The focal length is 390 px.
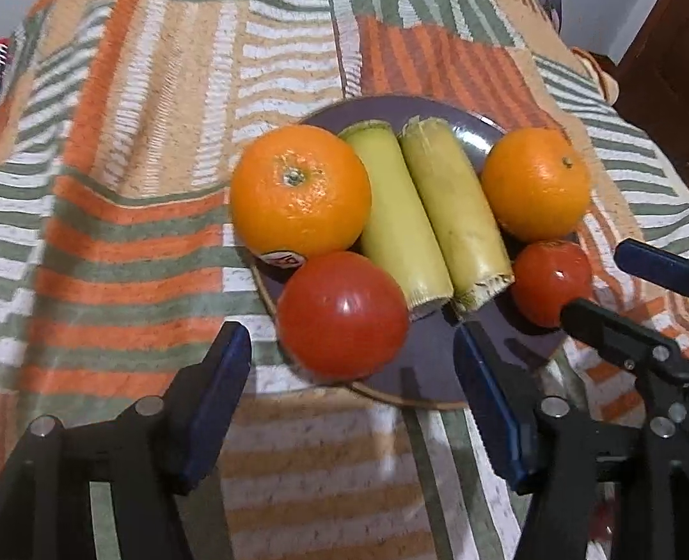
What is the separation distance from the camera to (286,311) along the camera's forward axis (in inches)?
5.68

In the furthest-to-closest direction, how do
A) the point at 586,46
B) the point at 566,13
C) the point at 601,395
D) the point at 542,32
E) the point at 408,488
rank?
the point at 586,46 > the point at 566,13 > the point at 542,32 > the point at 601,395 > the point at 408,488

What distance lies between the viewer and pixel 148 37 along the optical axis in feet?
0.74

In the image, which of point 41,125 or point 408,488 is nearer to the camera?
point 408,488

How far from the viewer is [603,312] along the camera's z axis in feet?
0.43

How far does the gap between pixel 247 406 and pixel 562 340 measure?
161 millimetres

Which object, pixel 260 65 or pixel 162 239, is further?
pixel 260 65

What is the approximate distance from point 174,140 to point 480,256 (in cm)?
19.9

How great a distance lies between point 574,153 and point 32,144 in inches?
14.60

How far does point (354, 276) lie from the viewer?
0.14 meters

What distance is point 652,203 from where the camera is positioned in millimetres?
267

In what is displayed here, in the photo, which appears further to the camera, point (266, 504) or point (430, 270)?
point (430, 270)

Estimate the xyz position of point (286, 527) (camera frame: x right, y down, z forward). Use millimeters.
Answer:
(-25, 106, 142)

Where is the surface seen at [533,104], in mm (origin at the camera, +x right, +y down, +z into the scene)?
(172, -155, 299)

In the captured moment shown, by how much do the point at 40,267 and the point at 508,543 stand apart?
25.4cm

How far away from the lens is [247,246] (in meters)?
0.16

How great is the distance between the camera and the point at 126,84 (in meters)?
0.21

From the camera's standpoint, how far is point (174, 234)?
7.79 inches

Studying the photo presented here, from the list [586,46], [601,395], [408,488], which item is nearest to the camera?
[408,488]

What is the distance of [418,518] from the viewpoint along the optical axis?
5.85 inches

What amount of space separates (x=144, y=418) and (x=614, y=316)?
15.7 centimetres

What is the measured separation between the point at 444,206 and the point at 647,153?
0.31 metres

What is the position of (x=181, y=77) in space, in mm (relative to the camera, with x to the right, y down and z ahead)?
(-122, -144, 243)
